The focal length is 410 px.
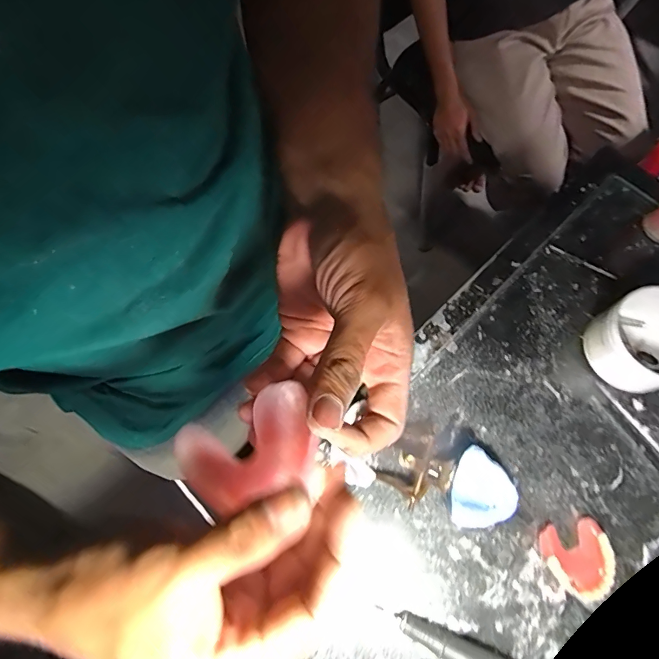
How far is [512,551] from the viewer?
0.373m

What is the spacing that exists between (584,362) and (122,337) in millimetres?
432

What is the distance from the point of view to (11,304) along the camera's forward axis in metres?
0.191

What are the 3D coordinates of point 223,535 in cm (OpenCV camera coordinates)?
(-3.9, 7.7, 15.3)

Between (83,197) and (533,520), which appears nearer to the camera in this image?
(83,197)

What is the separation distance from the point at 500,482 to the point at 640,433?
0.541ft

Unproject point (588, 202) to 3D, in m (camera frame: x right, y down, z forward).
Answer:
(0.309, -0.151, 0.491)

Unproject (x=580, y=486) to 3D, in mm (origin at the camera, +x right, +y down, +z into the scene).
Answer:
(238, 149, 391)

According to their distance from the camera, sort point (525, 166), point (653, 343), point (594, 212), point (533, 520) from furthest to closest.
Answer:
1. point (525, 166)
2. point (594, 212)
3. point (653, 343)
4. point (533, 520)

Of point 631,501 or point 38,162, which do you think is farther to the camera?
point 631,501

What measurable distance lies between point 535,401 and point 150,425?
39.0 cm

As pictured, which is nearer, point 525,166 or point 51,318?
point 51,318

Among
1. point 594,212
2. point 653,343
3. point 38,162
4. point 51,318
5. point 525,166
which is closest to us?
point 38,162

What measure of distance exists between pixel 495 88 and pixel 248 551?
1033mm

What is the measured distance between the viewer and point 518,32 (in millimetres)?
873

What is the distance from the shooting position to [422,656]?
351 millimetres

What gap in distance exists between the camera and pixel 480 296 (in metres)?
0.461

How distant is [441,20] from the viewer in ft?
3.033

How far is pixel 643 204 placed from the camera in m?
0.488

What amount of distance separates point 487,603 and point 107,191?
1.390 feet

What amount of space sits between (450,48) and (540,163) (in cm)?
33.2

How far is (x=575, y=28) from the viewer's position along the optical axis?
87.3cm

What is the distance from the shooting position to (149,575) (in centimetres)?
15.4
